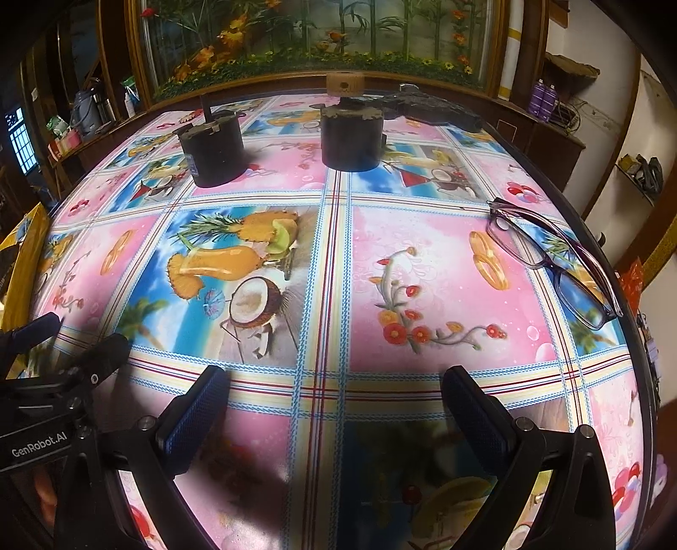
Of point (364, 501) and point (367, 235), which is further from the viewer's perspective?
point (367, 235)

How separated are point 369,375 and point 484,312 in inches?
3.12

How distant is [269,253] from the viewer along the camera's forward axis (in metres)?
0.164

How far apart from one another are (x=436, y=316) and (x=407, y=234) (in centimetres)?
6.6

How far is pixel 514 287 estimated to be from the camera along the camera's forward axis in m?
0.145

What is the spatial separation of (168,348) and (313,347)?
0.084 metres

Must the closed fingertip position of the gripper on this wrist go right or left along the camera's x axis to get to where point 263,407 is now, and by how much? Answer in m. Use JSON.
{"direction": "left", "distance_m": 0.034}

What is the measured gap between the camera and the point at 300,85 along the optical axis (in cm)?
91.3

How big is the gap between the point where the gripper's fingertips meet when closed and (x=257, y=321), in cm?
4.7

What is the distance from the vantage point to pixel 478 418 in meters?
0.073

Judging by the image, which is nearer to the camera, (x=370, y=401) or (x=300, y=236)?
(x=370, y=401)

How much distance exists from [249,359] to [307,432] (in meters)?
0.046

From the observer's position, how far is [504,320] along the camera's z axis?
13.1 centimetres

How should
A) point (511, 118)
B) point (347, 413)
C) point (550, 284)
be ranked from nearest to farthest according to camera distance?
point (347, 413)
point (550, 284)
point (511, 118)

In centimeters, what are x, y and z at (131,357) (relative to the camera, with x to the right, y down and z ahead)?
(-12.3, 3.9, 11.8)

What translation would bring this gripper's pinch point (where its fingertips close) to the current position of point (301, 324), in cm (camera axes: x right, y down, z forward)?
(-1.8, -2.0, 0.4)

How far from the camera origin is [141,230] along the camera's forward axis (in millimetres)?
187

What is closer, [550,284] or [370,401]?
[370,401]

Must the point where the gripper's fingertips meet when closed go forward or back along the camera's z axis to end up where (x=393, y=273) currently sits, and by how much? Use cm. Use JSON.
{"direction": "forward", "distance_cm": 2.4}

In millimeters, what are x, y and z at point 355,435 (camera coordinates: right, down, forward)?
(9, 62, 101)

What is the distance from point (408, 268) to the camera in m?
0.155

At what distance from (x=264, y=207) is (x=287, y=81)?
1.155 m

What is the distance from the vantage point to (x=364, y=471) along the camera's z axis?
0.299ft

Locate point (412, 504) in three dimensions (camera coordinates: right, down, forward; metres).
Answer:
(0.034, 0.091, 0.080)

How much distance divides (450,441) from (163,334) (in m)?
0.163

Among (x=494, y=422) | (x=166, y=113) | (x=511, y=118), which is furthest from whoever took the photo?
(x=511, y=118)

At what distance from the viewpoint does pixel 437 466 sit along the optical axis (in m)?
0.090
